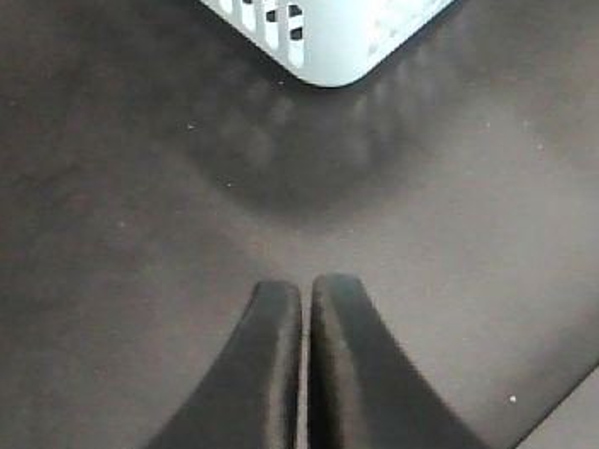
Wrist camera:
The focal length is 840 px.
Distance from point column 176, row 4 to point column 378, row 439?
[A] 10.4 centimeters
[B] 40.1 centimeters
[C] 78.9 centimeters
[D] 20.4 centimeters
B
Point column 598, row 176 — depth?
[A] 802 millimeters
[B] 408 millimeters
B
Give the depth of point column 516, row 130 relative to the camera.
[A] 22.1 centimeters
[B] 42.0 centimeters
B
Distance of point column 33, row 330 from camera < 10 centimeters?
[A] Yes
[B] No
B
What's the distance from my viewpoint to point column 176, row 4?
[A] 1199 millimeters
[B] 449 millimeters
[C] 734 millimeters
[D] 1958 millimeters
B
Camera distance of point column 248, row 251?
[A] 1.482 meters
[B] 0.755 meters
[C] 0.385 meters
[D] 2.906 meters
C
